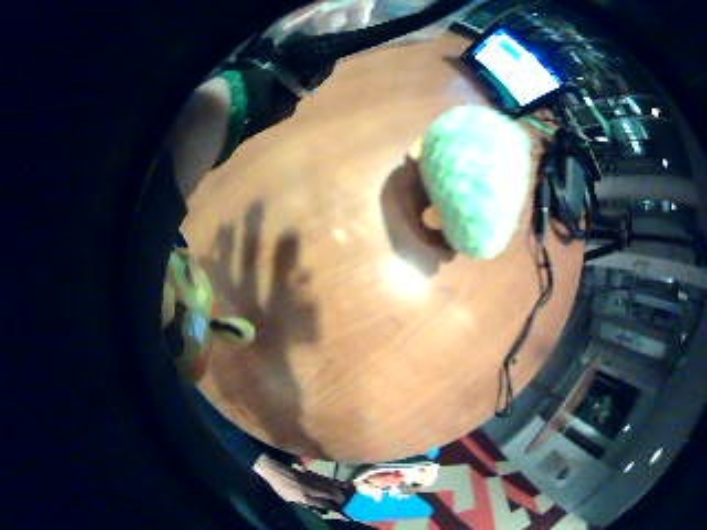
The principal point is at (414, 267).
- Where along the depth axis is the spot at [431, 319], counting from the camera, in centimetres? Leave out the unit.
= 16.8
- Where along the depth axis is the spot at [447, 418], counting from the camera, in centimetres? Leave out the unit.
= 18.7
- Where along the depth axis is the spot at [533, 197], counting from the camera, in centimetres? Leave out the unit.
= 20.5
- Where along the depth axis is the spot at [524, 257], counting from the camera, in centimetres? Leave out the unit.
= 20.6
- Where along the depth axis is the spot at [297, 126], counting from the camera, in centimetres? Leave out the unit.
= 11.6
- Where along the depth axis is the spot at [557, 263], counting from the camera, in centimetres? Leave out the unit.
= 23.4
